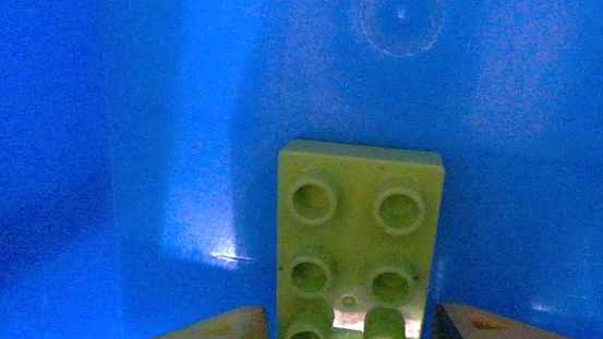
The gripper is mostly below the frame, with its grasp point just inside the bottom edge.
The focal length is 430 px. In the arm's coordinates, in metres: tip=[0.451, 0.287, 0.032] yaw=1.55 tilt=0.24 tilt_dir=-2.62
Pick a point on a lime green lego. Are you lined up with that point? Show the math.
Lime green lego: pixel (354, 275)
Where the gripper would land: (350, 328)
Error right in the picture: about 0.002 m
Error up in the picture: about 0.015 m
Picture right, in the arm's axes = (cos(yaw), sin(yaw)) = (cos(1.55), sin(1.55)) = (0.021, 1.000)
Picture up, in the arm's axes = (-sin(yaw), cos(yaw)) = (-1.000, 0.021)
Move = error right * picture right + error up * picture up = 0.002 * (0.021, 1.000) + 0.015 * (-1.000, 0.021) = (-0.015, 0.002) m
New position = tip + move = (0.451, 0.287) + (-0.015, 0.002) = (0.436, 0.289) m
Distance to move = sqrt((-0.015)^2 + 0.002^2) = 0.015 m
Lined up (within 0.02 m)? 0.015 < 0.02, so yes
